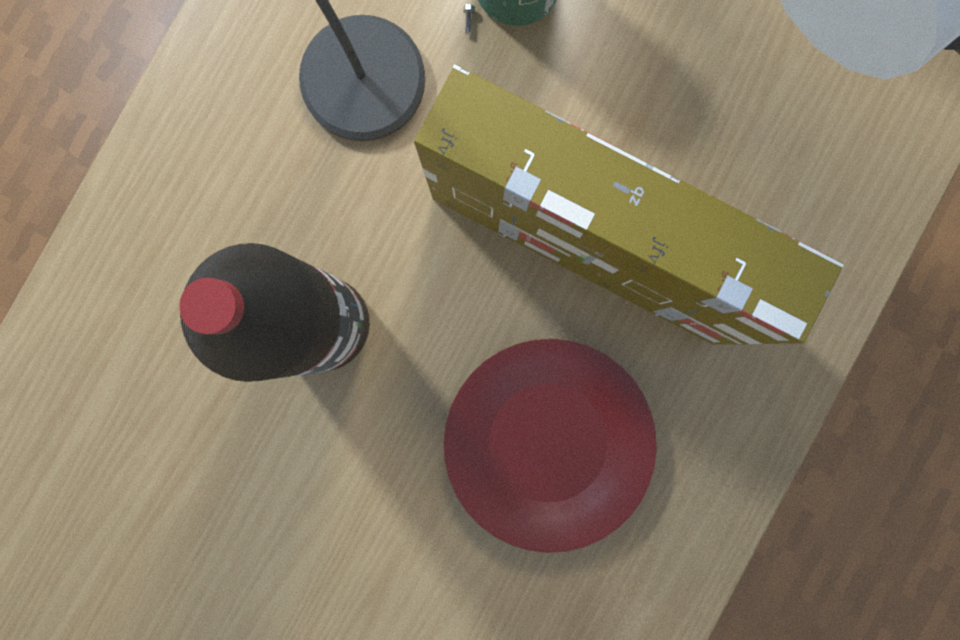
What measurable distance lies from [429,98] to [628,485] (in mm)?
398

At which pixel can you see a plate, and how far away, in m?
(550, 445), 0.734 m

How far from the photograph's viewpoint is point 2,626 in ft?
2.404

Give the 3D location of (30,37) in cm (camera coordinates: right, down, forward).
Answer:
(-87.6, -55.0, 157.2)

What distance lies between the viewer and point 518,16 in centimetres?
72.4

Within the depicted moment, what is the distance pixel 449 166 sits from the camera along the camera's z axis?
0.556 m

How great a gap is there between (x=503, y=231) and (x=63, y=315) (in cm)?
41.2

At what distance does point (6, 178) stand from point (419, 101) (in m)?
1.196

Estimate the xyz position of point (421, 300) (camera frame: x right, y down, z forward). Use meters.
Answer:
(-0.054, -0.018, 0.743)

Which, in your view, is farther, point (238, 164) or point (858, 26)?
point (238, 164)

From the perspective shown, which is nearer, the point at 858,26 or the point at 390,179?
the point at 858,26

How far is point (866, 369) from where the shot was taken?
5.073ft

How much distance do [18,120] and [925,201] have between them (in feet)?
5.146

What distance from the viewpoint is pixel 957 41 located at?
1.289ft

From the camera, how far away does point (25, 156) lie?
1.563m

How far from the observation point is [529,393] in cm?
73.5

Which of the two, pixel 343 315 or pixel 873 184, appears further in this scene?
pixel 873 184

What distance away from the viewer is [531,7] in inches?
27.89
